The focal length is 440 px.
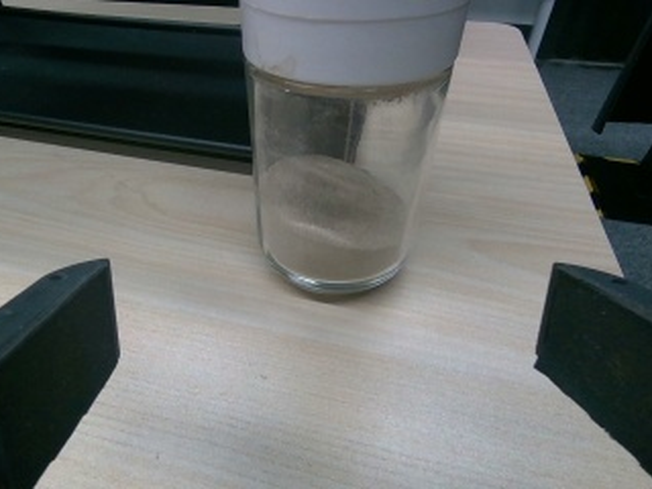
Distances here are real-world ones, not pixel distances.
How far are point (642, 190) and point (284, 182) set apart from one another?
160.2cm

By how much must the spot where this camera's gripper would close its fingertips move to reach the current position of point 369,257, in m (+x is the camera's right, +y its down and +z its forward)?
(0.018, -0.001, 0.066)

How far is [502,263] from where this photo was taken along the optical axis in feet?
0.71

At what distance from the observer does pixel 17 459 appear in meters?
0.06

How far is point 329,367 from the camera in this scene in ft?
0.55

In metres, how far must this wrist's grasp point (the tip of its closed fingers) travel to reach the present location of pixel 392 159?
0.06

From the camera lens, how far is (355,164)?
0.496 feet

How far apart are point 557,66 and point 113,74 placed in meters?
2.44

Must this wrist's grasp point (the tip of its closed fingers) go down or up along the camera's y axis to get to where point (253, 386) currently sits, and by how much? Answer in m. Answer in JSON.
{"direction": "down", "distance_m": 0.045}

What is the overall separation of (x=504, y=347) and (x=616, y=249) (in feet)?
4.26

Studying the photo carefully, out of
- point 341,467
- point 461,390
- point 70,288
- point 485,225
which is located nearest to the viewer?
point 70,288

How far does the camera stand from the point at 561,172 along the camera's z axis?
0.28 m

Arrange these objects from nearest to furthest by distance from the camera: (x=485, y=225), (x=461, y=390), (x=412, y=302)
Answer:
(x=461, y=390)
(x=412, y=302)
(x=485, y=225)

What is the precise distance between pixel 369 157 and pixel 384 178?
11 mm

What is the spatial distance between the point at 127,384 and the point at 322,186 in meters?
0.10

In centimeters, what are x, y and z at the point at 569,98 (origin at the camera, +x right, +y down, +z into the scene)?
(103.5, -62.4, 198.1)

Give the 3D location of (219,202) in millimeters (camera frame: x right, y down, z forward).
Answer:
(-58, -23, 238)

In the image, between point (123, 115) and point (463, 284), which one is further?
point (123, 115)

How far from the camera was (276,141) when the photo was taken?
15.2 centimetres

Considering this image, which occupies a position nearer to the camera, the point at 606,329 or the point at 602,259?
the point at 606,329

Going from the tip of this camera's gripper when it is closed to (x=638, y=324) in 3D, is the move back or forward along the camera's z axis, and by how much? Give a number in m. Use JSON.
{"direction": "back", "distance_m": 0.039}

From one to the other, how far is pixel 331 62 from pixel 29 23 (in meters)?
0.46

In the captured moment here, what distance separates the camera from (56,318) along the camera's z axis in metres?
0.07

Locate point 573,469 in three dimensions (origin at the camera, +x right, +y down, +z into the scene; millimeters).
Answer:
(78, 71, 146)

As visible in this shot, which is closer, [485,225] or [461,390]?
[461,390]

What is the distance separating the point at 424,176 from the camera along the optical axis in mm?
176

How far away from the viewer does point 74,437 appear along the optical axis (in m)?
0.14
